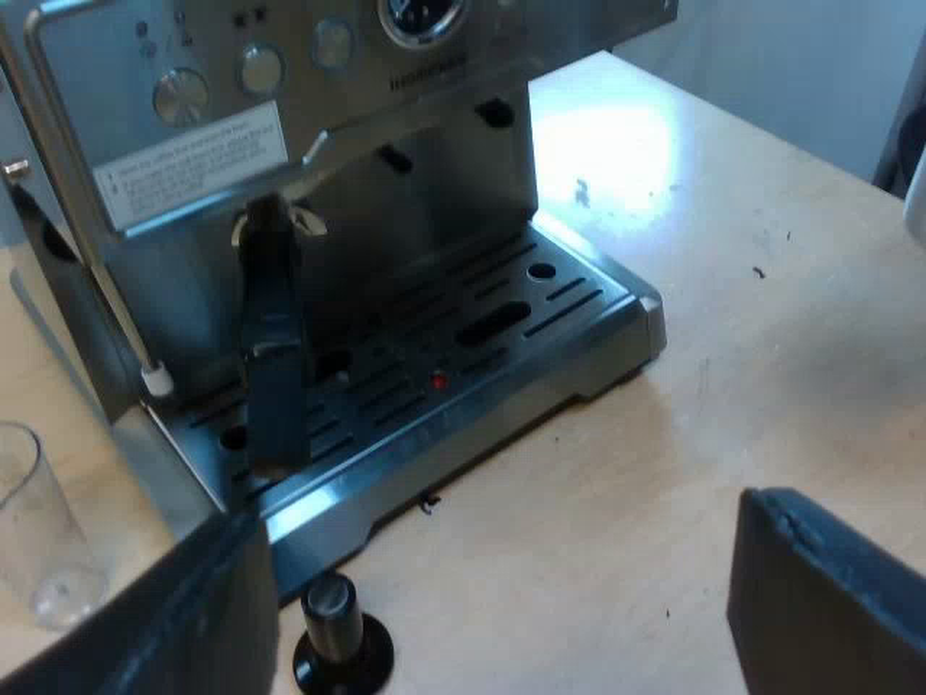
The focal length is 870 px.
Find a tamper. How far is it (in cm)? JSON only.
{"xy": [340, 637], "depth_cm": 40.0}
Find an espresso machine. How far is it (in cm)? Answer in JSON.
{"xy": [363, 87], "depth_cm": 34.0}
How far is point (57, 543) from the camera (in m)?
0.425
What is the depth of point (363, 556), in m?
0.487
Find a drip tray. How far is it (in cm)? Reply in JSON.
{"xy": [609, 340], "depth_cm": 53.6}
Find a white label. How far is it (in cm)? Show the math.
Position in the image: (188, 171)
Endpoints: (104, 201), (281, 130)
Size in the image = √((281 − 104)² + (201 − 130)²) = 191 px
Real size ≈ 6.8 cm
Distance from the camera = focal length × real size ÷ size in the image = 870 × 6.8 ÷ 191 = 31.0 cm
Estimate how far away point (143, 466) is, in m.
0.469
